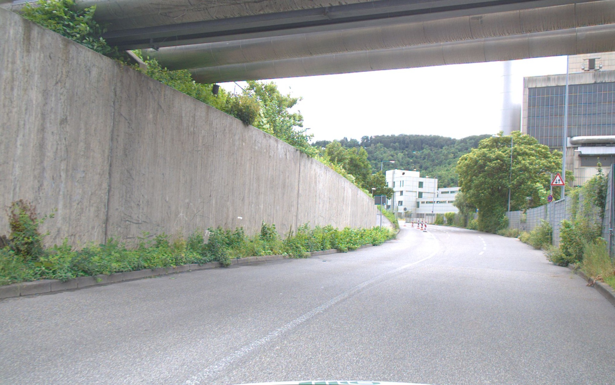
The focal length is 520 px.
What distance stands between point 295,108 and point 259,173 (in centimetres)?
2094

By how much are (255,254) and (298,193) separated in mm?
6162

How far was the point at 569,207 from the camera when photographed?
2204cm

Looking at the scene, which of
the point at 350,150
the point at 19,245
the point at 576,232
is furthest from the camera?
the point at 350,150

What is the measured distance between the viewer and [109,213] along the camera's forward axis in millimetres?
10847

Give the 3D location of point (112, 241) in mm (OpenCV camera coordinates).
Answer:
(-4040, 997, 10455)

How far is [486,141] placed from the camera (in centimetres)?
6706

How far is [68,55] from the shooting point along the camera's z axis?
32.0 ft

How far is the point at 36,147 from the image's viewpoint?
919 centimetres

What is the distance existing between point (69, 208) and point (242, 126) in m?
6.70

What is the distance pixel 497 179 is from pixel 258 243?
54.0 m

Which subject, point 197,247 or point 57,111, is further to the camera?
point 197,247

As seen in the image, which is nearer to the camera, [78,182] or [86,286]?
[86,286]

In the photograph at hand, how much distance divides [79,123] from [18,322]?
5.03m

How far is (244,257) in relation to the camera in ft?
43.9

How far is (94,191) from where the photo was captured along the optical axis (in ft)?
34.2

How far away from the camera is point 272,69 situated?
1469 centimetres

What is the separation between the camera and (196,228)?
13.7 m

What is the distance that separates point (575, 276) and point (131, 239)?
11.1 m

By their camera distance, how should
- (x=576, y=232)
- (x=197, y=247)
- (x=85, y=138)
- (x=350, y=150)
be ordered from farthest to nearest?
(x=350, y=150)
(x=576, y=232)
(x=197, y=247)
(x=85, y=138)

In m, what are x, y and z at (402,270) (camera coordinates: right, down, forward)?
(2.26, 1.94, 12.96)

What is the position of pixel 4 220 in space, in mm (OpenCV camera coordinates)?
(-5155, 500, 8662)

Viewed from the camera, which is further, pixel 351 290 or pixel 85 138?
pixel 85 138
